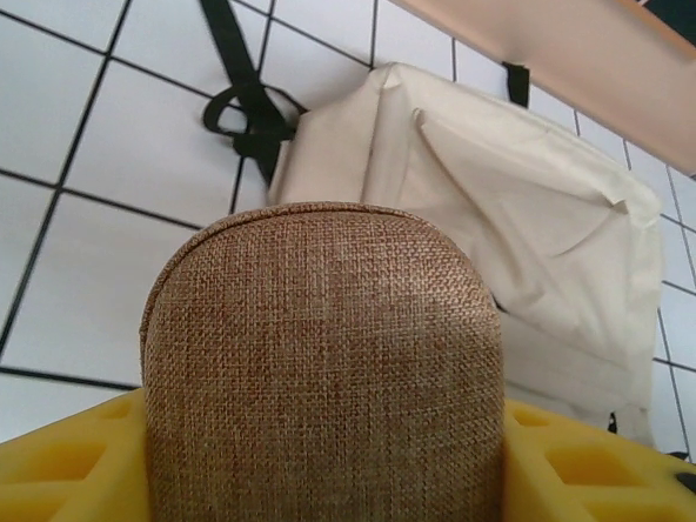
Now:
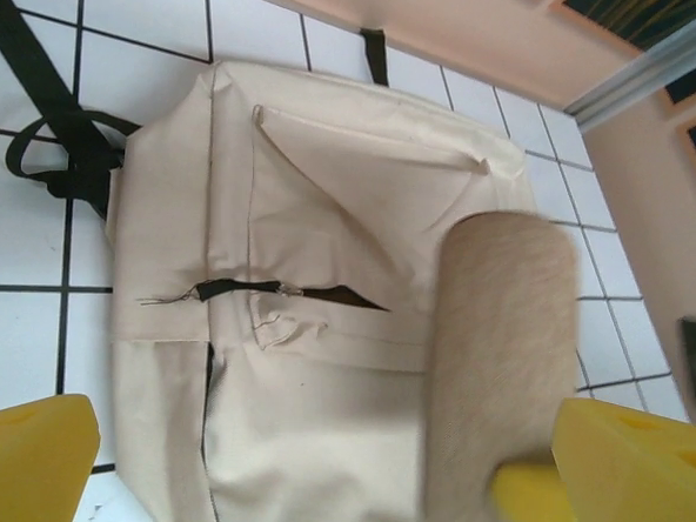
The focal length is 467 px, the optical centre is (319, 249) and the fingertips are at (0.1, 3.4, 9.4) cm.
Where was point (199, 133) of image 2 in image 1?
[365, 123]
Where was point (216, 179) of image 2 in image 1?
[374, 167]
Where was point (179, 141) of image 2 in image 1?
[347, 127]
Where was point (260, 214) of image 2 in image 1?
[407, 206]
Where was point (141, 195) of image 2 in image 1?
[308, 167]
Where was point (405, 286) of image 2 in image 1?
[531, 302]
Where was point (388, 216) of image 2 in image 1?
[524, 234]
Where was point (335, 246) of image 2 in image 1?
[475, 248]
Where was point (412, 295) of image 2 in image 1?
[536, 313]
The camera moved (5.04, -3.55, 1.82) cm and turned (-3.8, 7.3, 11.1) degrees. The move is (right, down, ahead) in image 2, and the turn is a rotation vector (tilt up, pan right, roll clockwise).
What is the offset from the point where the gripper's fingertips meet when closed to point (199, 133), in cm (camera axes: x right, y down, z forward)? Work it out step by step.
In image 1: (365, 123)
Lens distortion: small
Corrected for the turn = (365, 123) rotated by (3.8, -7.3, -11.1) degrees = (277, 89)
Parallax in x = 277 - 199 = 78 px
Pixels from centre = 277 - 319 = -42 px
Depth = (focal length × move right - pixels from centre × move ahead) / parallax = (467 × 5.04 - (-42) × 1.82) / 78 = (2353.68 - (-76.44)) / 78 = 2430.12 / 78 = 31.2 cm
Right of the camera = (x - centre x) × depth / focal length = (199 - 319) × 31.2 / 467 = -8.0 cm
Down from the camera = (y - centre y) × depth / focal length = (133 - 249) × 31.2 / 467 = -7.7 cm
Offset = (right, down, depth) - fingertips = (-8.0, -7.7, 31.2) - (0.1, 3.4, 9.4) = (-8.1, -11.1, 21.8) cm
Is that point where the fingertips would close? no
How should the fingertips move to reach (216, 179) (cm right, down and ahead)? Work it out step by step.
In image 1: (374, 167)
Lens distortion: small
Corrected for the turn = (374, 167) rotated by (3.8, -7.3, -11.1) degrees = (295, 132)
Parallax in x = 295 - 216 = 79 px
Pixels from centre = 295 - 319 = -24 px
Depth = (focal length × move right - pixels from centre × move ahead) / parallax = (467 × 5.04 - (-24) × 1.82) / 79 = (2353.68 - (-43.68)) / 79 = 2397.36 / 79 = 30.3 cm
Right of the camera = (x - centre x) × depth / focal length = (216 - 319) × 30.3 / 467 = -6.7 cm
Down from the camera = (y - centre y) × depth / focal length = (179 - 249) × 30.3 / 467 = -4.5 cm
Offset = (right, down, depth) - fingertips = (-6.7, -4.5, 30.3) - (0.1, 3.4, 9.4) = (-6.8, -7.9, 20.9) cm
Is that point where the fingertips would close? no
